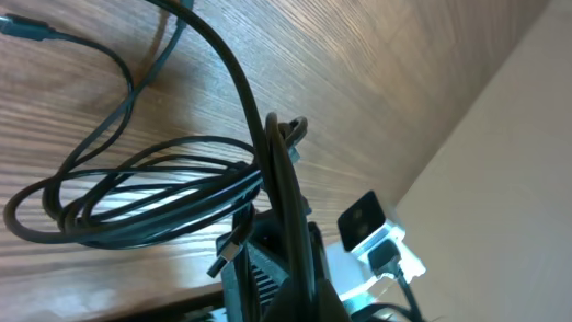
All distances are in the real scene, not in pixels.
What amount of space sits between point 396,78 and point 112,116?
355 mm

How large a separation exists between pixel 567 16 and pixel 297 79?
0.69 meters

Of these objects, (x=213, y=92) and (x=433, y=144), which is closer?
(x=213, y=92)

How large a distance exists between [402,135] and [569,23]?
44.5 cm

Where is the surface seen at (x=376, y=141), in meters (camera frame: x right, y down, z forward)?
(0.142, -0.030, 0.550)

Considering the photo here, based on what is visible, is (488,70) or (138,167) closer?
(138,167)

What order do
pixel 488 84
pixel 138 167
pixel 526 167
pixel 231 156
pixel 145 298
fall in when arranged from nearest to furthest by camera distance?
pixel 138 167
pixel 231 156
pixel 145 298
pixel 526 167
pixel 488 84

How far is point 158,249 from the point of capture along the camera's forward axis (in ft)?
1.19

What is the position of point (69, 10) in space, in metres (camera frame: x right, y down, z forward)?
(-0.114, -0.080, 0.197)

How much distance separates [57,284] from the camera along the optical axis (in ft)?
0.99

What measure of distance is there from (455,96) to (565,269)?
0.40m

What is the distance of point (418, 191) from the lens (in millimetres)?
819

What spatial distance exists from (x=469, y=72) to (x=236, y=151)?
0.51 m

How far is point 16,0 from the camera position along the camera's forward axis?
0.595 ft

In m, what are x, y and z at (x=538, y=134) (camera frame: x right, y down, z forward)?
(0.519, -0.056, 0.693)

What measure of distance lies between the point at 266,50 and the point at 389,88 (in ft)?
0.77

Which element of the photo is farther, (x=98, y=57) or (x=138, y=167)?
(x=138, y=167)

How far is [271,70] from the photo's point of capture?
12.47 inches

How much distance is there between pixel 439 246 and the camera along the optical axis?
0.78 m

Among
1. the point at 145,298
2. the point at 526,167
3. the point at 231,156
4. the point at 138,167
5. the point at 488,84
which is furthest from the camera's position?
the point at 488,84

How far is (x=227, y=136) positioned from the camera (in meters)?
0.33

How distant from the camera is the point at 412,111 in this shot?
0.57 metres

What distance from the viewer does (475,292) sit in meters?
0.73
